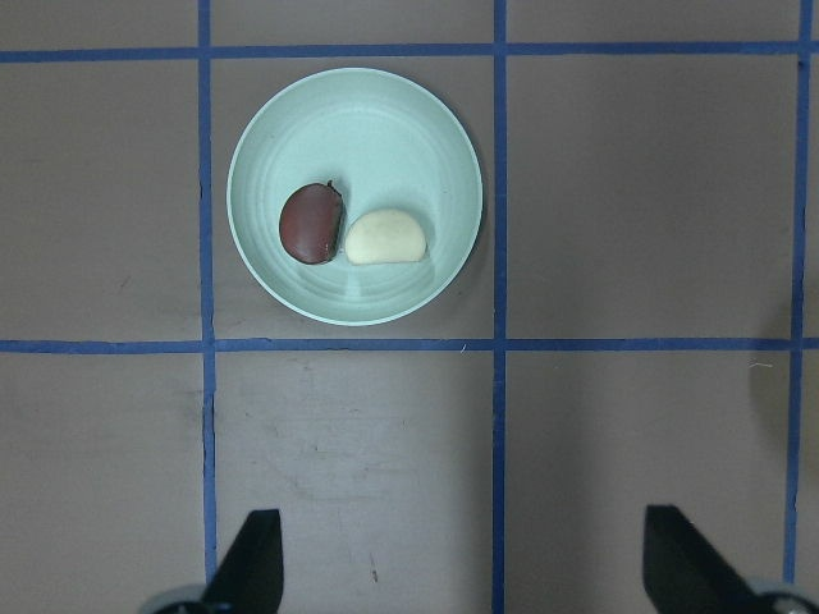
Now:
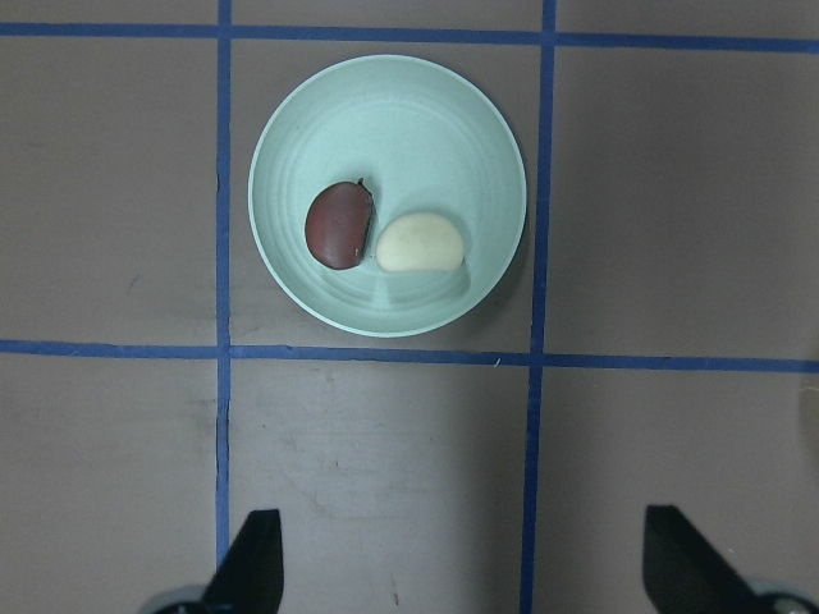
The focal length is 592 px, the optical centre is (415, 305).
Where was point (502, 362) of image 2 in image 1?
[468, 348]
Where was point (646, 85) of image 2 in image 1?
[591, 87]
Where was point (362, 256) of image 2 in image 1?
[334, 252]
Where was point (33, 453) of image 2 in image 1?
[33, 446]
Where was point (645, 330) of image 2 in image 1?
[600, 314]
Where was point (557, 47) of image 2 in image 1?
[508, 57]
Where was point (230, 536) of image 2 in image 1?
[218, 521]
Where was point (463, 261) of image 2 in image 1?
[426, 253]
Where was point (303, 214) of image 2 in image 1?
[278, 215]
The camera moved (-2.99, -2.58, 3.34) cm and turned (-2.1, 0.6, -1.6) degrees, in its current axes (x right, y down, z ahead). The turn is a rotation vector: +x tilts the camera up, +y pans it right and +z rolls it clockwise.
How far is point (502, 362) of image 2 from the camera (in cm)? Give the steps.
Match in image 1: (468, 348)
Lens distortion: small
Corrected for the turn = (468, 348) rotated by (2.1, -0.6, 1.6) degrees = (461, 328)
Parallax in x = 461 − 502 = -41 px
Pixels from centre = 461 − 415 = 46 px
Depth = (focal length × move right − pixels from centre × move ahead) / parallax = (592 × (-2.99) − 46 × 3.34) / (-41) = (-1770.08 − 153.64) / (-41) = -1923.72 / (-41) = 46.9 cm
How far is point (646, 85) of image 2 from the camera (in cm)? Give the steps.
Match in image 1: (591, 87)
Lens distortion: small
Corrected for the turn = (591, 87) rotated by (2.1, -0.6, 1.6) degrees = (593, 68)
Parallax in x = 593 − 646 = -53 px
Pixels from centre = 593 − 415 = 178 px
Depth = (focal length × move right − pixels from centre × move ahead) / parallax = (592 × (-2.99) − 178 × 3.34) / (-53) = (-1770.08 − 594.52) / (-53) = -2364.6 / (-53) = 44.6 cm
